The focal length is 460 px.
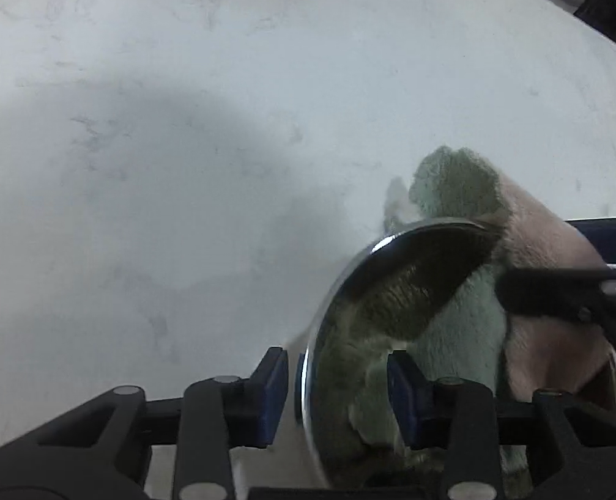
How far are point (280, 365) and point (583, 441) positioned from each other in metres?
0.080

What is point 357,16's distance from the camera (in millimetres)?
315

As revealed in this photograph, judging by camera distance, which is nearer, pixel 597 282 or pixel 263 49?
pixel 597 282

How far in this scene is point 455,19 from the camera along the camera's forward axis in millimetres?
353

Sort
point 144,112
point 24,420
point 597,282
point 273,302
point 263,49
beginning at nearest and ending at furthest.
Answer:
point 597,282 < point 24,420 < point 273,302 < point 144,112 < point 263,49

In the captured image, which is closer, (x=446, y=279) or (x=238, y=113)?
(x=446, y=279)

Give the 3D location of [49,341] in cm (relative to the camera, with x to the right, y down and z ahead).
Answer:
(-10.8, 3.7, 16.5)

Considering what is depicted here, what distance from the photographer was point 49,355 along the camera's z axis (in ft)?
0.533

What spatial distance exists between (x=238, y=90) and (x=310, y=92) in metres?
0.043

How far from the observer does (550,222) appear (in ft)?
0.492

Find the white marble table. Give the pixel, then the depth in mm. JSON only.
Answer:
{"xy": [114, 177], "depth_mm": 206}

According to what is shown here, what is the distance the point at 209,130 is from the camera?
0.760ft

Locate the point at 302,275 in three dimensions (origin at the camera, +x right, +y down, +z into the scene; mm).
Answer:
(-3, 11, 207)

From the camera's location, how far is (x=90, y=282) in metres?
0.181

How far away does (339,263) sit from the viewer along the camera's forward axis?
214 mm

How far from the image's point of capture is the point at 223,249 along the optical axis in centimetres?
20.3

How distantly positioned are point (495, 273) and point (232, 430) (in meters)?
0.104

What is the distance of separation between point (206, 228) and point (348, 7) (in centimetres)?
22.4

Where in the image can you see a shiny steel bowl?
(377, 299)
